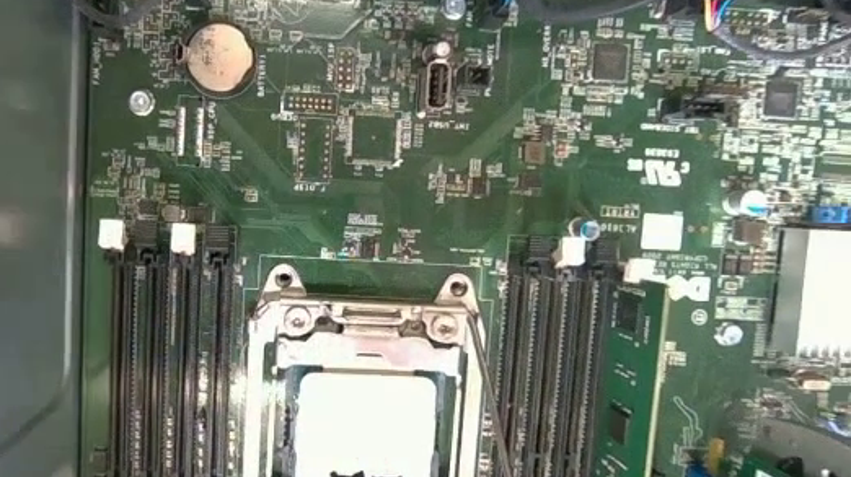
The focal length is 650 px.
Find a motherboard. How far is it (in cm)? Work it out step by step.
Pixel: (400, 212)
Edge pixels: (85, 280), (843, 316)
Size in pixels = √((843 - 85)² + (316 - 280)²) = 759 px
Physical size ≈ 24.4 cm
Depth = focal length · physical size / size in pixels = 650 · 24.4 / 759 = 20.9 cm
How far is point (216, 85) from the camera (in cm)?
19.5
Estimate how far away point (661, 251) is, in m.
0.21
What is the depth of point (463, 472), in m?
0.21
